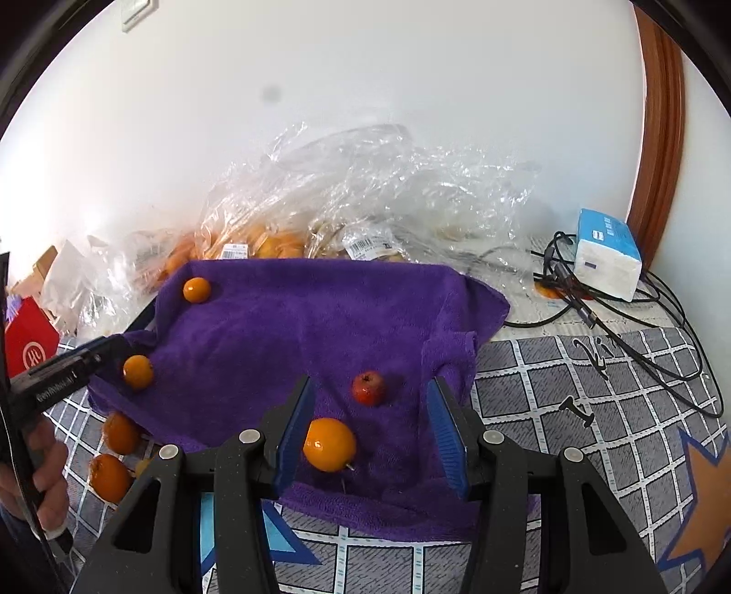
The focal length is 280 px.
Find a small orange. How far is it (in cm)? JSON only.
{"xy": [328, 448], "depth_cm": 14.0}
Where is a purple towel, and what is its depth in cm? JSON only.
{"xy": [227, 357], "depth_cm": 22.8}
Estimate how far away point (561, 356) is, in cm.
19.1
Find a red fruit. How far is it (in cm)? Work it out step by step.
Pixel: (369, 386)
Edge pixels: (351, 388), (385, 388)
Apparent size = 385 − 351 = 34 px
True size ≈ 2.2 cm
Distance from the camera = focal length × true size ÷ apparent size = 280 × 2.2 ÷ 34 = 18.1 cm
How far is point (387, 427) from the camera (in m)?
0.17
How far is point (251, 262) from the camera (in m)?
0.29
